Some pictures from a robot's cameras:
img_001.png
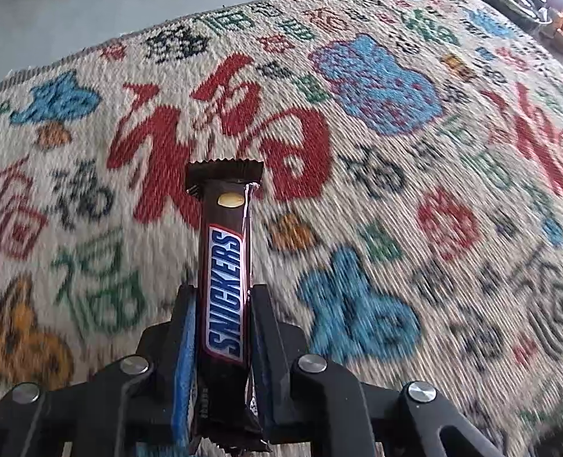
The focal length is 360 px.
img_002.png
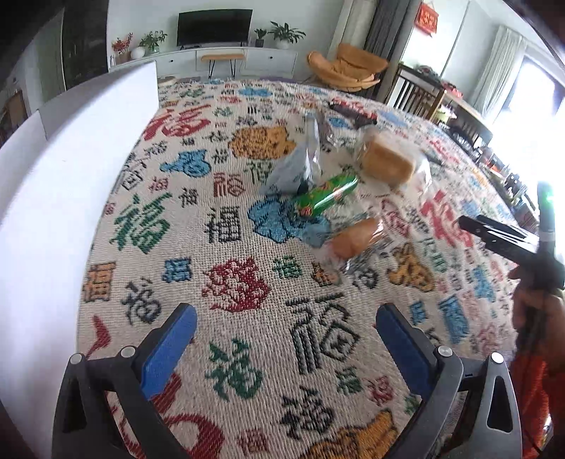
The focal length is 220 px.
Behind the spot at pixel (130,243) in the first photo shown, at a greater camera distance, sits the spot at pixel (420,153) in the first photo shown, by 4.9 centimeters.
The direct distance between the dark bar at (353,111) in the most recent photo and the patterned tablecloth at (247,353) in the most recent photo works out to 44.7 centimeters.
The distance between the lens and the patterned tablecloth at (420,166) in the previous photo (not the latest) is 18.6 centimeters.
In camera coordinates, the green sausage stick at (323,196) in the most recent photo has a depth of 19.2 centimeters.
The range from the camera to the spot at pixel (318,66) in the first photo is 21.6 centimeters.
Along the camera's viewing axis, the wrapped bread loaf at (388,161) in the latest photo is 23.5 centimeters out.
